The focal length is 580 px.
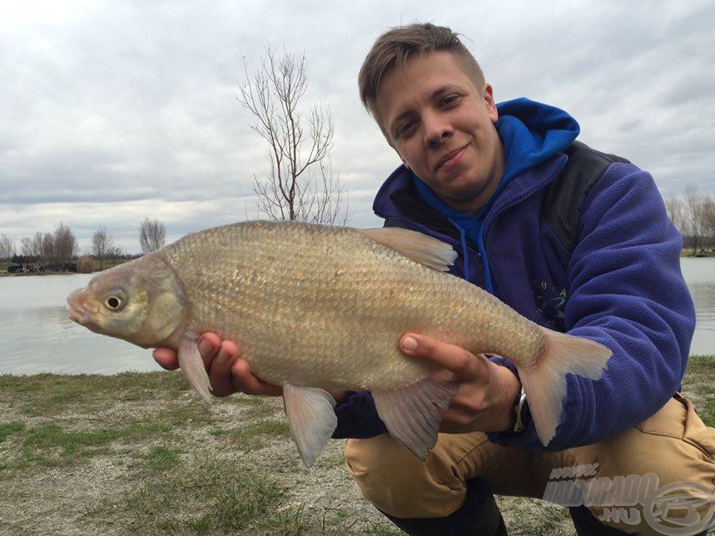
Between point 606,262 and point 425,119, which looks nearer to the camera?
point 606,262

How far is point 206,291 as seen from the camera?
1.79m

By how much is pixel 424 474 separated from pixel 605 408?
76 cm

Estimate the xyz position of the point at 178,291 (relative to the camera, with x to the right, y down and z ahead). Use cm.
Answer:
(-56, 7, 180)

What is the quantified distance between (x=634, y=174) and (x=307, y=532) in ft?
7.05

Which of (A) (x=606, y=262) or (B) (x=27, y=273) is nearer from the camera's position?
(A) (x=606, y=262)

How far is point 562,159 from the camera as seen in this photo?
2.29m

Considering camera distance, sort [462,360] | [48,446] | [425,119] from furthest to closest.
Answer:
[48,446], [425,119], [462,360]

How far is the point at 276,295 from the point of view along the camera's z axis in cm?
178

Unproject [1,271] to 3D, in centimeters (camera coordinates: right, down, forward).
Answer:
(-3849, 40, 6231)

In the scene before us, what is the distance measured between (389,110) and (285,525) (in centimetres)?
202

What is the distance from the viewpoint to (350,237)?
1.83m

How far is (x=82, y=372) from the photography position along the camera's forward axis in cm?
874

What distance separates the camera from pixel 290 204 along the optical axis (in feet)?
31.7

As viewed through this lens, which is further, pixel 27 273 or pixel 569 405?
pixel 27 273

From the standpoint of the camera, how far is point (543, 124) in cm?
260

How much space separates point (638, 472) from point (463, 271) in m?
0.99

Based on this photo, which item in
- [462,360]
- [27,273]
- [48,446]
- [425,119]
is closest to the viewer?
[462,360]

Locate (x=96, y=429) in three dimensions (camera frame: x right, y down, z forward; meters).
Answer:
(-2.22, 1.37, 4.91)

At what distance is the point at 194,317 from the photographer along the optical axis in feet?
5.88

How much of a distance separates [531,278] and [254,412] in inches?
141

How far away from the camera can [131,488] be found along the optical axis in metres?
3.44

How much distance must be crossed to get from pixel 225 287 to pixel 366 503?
191cm
